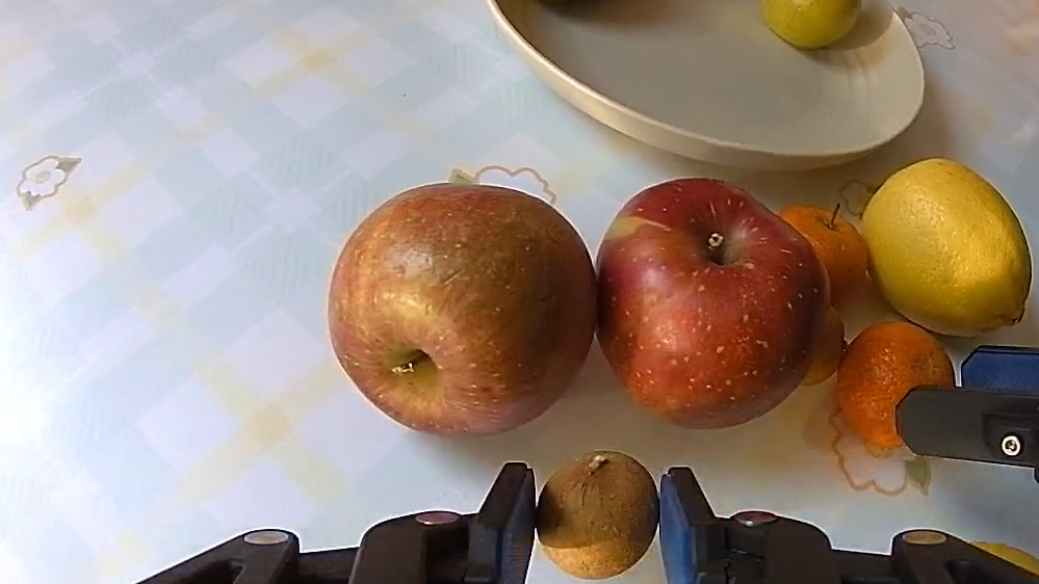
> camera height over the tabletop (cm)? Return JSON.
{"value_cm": 19.3}
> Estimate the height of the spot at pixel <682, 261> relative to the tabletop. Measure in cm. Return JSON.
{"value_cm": 5.3}
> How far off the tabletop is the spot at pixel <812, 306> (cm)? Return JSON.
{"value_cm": 5.0}
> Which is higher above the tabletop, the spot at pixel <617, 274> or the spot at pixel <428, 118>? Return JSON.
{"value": "spot at pixel <617, 274>"}
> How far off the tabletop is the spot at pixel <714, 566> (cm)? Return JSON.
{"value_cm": 8.5}
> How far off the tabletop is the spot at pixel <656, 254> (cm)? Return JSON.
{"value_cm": 5.2}
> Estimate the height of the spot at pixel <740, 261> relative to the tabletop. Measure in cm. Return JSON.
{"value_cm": 5.4}
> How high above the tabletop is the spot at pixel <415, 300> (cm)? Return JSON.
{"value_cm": 5.4}
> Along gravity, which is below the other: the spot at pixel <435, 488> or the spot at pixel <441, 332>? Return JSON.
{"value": "spot at pixel <435, 488>"}
